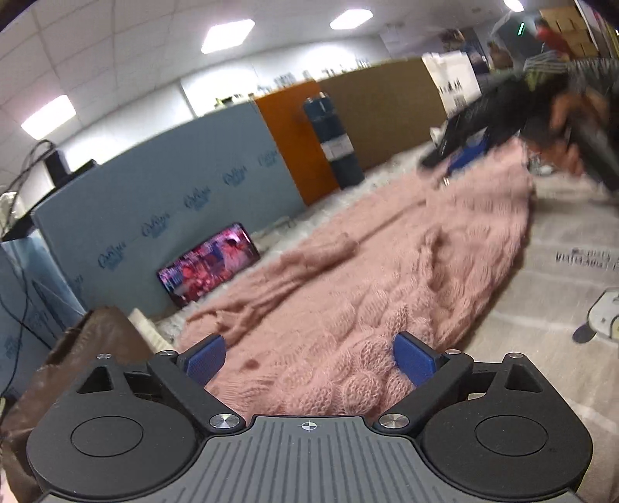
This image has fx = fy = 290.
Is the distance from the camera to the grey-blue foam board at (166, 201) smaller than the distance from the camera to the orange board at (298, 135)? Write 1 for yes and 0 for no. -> 1
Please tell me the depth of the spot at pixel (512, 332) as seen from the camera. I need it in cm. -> Roughly 14.0 centimeters.
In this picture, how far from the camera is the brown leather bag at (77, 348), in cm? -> Roughly 26.3 centimeters from the viewpoint.
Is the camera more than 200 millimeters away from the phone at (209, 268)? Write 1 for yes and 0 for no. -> 1
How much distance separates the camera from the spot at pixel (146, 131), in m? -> I'd say 3.155 meters.
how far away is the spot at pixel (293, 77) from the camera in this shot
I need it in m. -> Somewhere near 4.075 meters.
